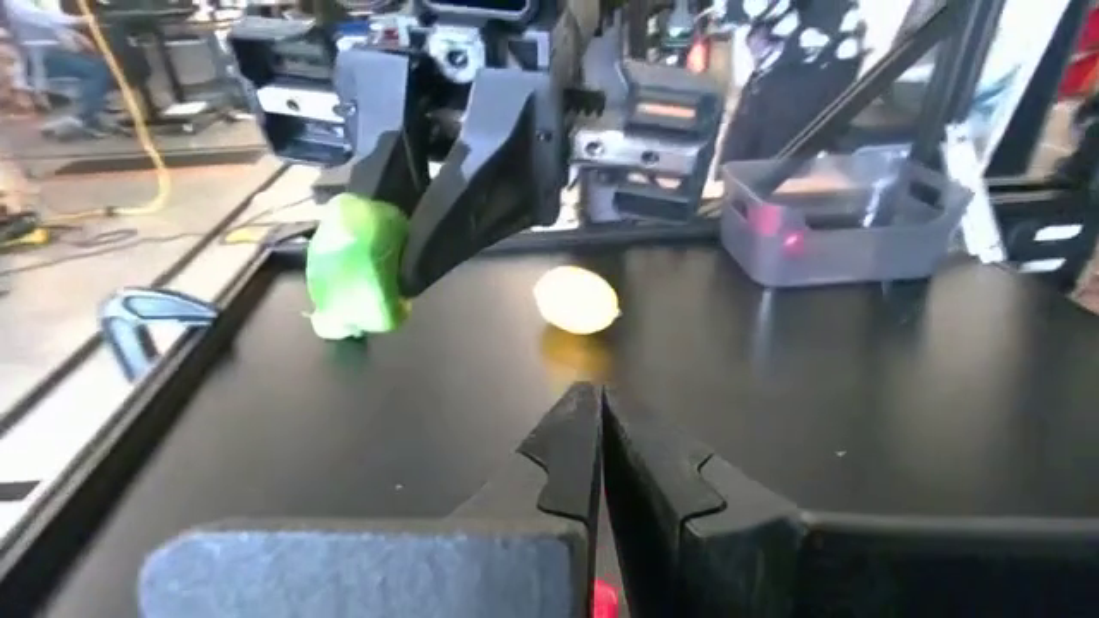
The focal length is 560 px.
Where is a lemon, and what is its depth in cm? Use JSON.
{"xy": [574, 294], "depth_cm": 44.0}
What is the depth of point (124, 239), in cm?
284.7
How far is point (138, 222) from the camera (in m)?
3.040
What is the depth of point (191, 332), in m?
0.452
